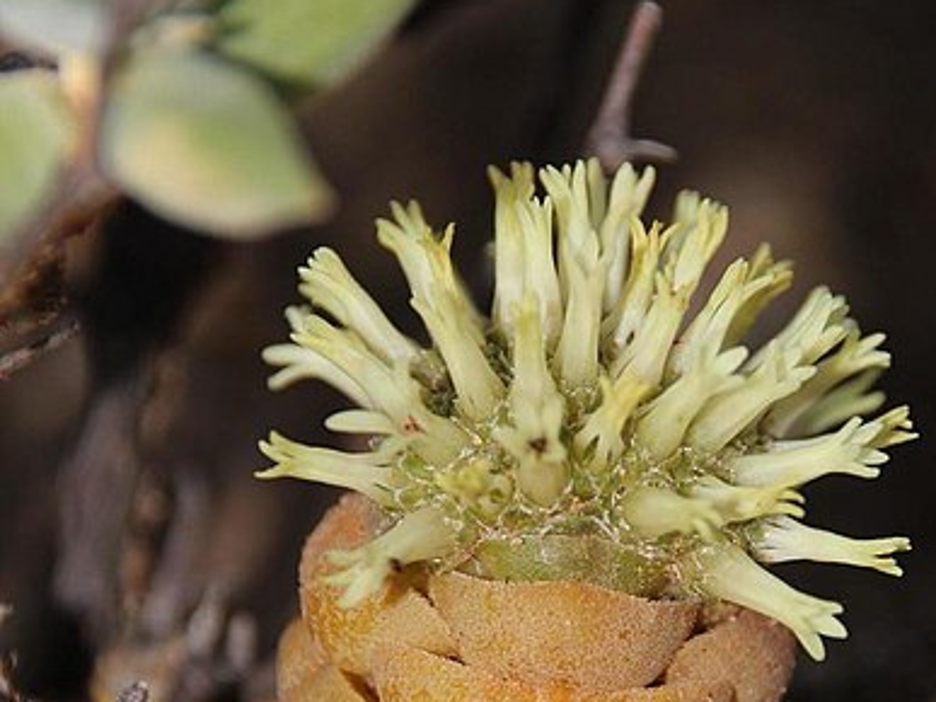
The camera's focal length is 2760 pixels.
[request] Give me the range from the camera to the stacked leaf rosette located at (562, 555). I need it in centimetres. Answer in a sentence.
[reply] Seen from the camera, the stacked leaf rosette located at (562, 555) lies at a depth of 15.7 centimetres.
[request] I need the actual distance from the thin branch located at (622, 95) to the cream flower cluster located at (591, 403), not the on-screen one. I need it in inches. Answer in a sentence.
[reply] Measured point to point, the thin branch located at (622, 95) and the cream flower cluster located at (591, 403) are 1.3 inches apart.
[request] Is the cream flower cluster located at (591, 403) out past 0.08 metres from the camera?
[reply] yes
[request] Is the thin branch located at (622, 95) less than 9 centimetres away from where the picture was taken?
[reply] no
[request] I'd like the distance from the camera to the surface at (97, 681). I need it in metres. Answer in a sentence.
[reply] The surface at (97, 681) is at a depth of 0.192 metres.
